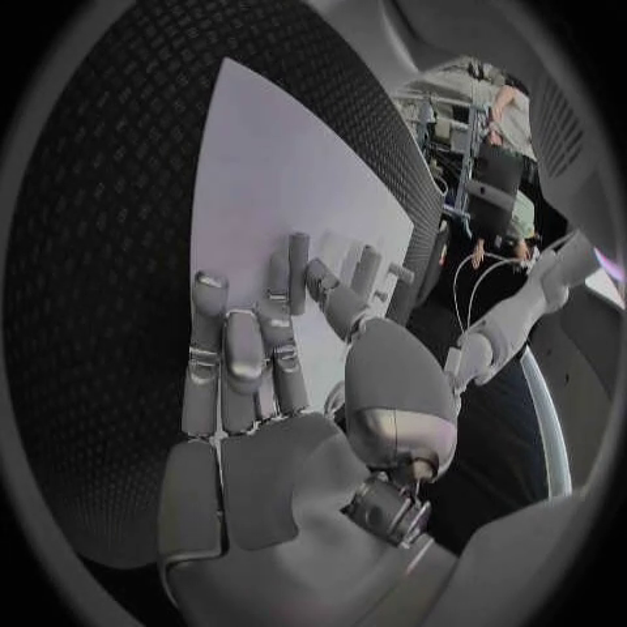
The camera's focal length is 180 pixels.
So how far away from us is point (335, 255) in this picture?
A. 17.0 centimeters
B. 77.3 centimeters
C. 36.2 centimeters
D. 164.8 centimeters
A
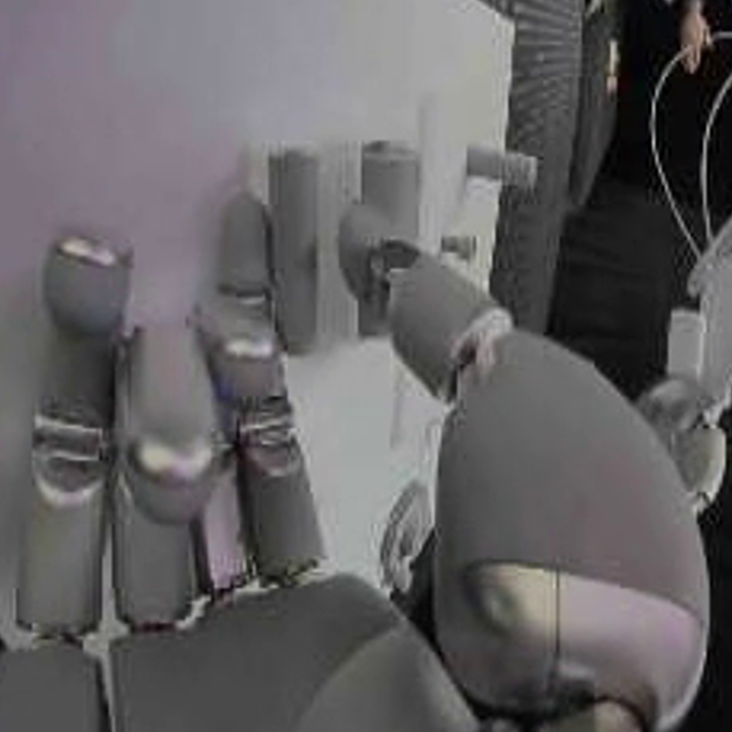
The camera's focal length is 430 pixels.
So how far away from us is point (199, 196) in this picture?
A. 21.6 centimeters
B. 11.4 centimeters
B
